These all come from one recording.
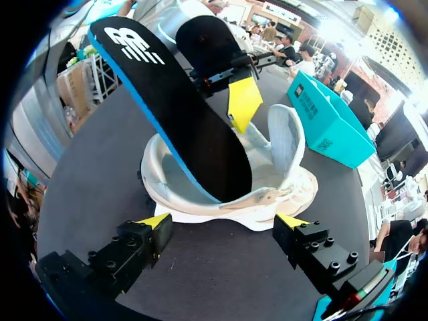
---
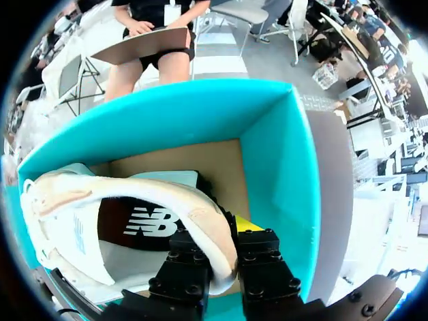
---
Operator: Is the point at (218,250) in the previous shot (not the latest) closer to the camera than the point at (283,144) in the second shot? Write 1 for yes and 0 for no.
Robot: 0
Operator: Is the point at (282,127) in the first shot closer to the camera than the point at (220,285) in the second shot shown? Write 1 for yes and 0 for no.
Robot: 0
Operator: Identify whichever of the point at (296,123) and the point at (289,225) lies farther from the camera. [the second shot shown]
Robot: The point at (289,225).
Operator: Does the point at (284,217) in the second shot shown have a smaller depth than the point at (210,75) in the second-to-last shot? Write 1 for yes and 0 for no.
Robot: 1
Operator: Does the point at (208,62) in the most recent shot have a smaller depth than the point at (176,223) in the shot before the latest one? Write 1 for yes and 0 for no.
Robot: 0
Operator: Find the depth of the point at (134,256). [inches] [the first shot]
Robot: 1.8 inches.
